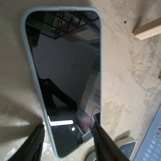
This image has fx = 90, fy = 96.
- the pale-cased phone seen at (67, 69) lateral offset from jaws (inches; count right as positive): -0.1
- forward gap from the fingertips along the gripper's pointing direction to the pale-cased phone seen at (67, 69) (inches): 0.7
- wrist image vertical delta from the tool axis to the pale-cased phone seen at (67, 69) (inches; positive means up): 2.2
